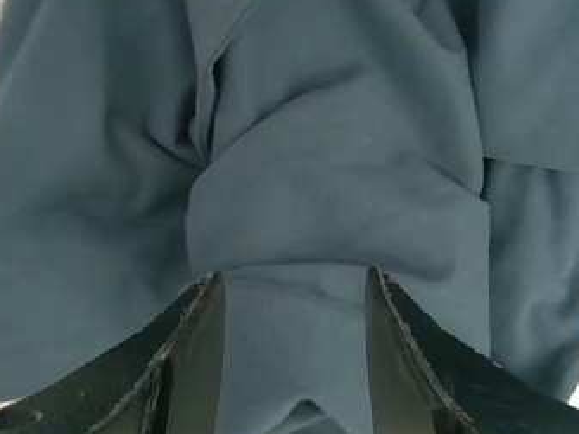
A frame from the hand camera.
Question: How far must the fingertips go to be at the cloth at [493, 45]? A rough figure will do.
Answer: 140 millimeters

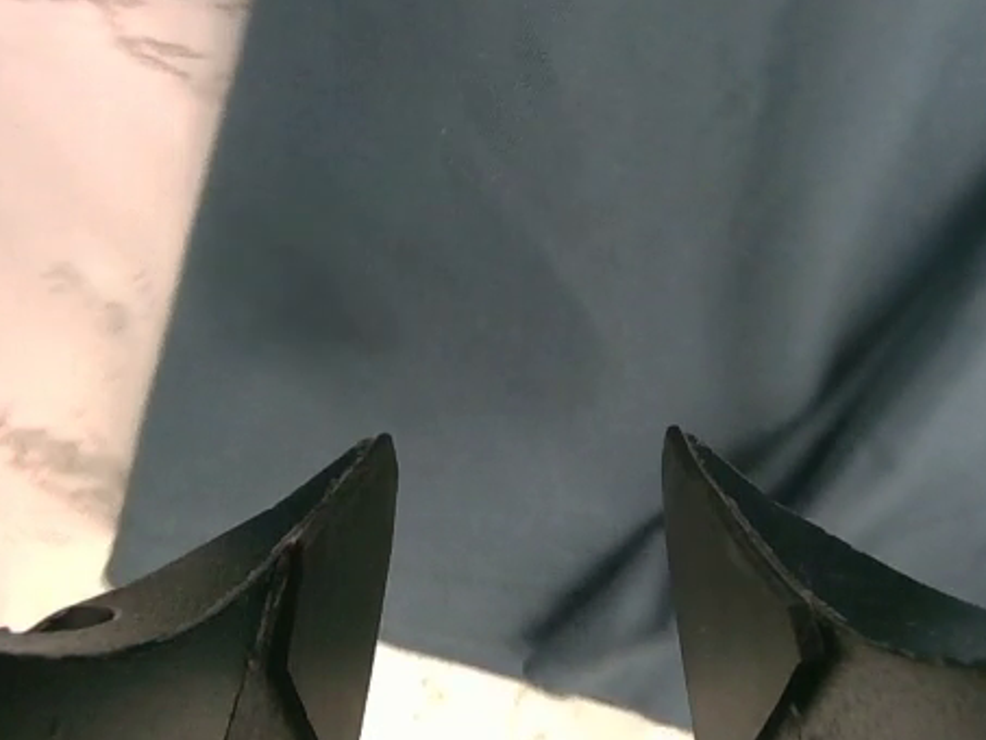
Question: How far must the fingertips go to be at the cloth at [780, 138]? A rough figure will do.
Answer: 74 millimeters

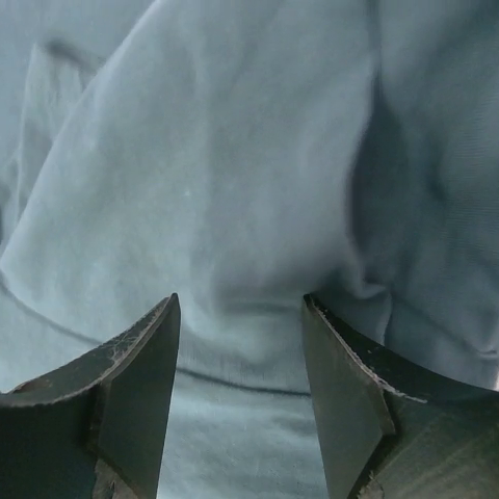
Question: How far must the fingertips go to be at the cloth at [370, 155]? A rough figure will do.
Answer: 69 millimeters

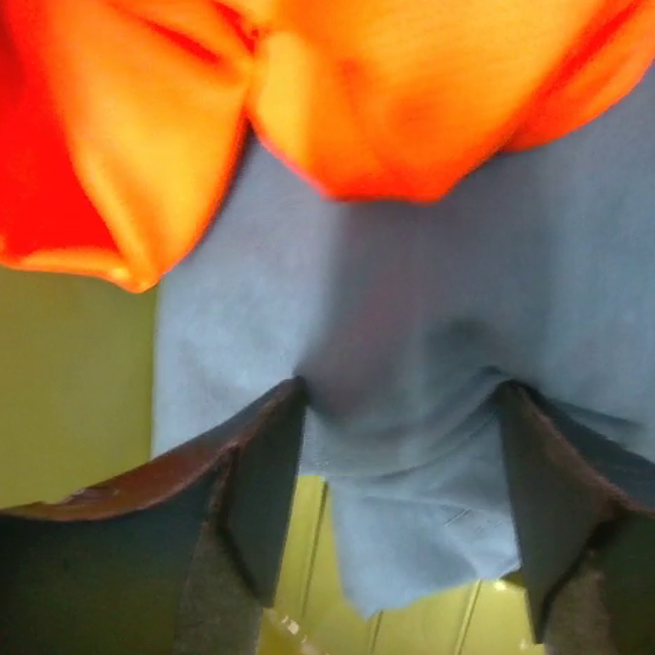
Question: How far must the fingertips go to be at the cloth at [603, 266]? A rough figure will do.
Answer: 63 millimeters

